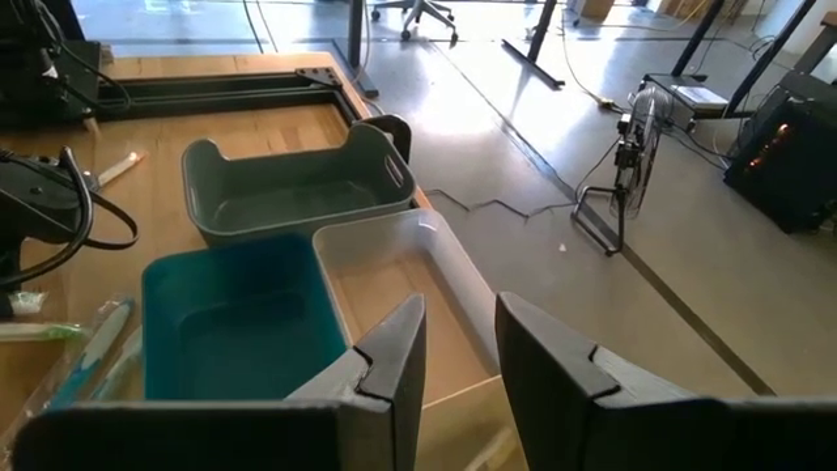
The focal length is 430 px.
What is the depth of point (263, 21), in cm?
293.7
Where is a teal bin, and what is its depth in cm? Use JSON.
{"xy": [236, 321], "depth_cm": 37.1}
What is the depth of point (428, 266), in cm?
44.1
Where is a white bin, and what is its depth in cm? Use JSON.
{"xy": [407, 283], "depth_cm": 42.9}
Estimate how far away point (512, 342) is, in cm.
9.1
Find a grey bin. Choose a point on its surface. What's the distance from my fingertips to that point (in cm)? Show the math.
Where the fingertips would meet: at (467, 307), depth ≈ 10.9 cm
Grey bin: at (294, 190), depth ≈ 49.2 cm
Ahead = object depth − fingertip depth = 49.2 − 10.9 = 38.3 cm
Right of the fingertips ≈ -16.3 cm
Down from the fingertips ≈ -7.0 cm
Distance = √(ahead² + right² + down²) = √(38.3² + (-16.3)² + (-7.0)²) = 42.2 cm
